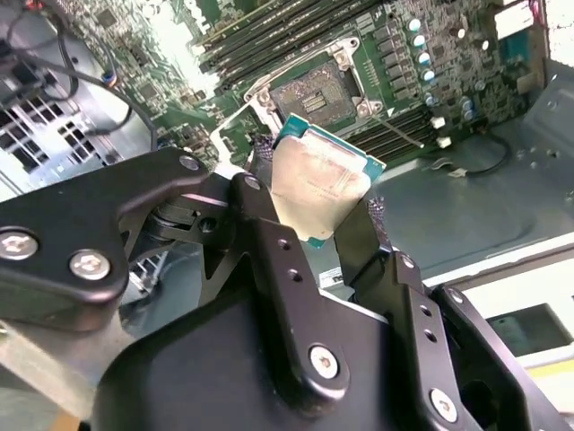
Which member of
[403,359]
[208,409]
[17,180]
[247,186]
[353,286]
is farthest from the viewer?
[17,180]

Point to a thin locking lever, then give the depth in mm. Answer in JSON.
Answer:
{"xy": [395, 127], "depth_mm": 311}

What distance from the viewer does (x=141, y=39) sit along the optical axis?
0.278 meters

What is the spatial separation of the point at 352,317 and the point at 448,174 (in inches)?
9.86

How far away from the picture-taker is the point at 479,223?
9.54 inches

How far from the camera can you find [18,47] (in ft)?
0.878

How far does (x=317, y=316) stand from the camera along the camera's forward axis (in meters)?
0.071

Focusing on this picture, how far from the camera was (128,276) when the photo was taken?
0.065 m

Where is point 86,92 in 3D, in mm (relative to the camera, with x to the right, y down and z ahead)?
(-179, -109, 317)

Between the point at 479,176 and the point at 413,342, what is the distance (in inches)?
9.46

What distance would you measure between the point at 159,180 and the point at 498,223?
0.226 meters

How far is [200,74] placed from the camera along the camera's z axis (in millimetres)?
292

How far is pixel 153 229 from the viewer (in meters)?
0.099

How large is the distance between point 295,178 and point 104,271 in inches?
3.64

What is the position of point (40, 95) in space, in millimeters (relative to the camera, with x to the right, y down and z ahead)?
(-210, -101, 302)

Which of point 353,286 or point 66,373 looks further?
point 353,286

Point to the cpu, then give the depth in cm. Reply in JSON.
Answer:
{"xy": [319, 183], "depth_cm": 14.5}

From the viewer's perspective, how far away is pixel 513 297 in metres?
0.219

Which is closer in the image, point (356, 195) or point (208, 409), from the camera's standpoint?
point (208, 409)
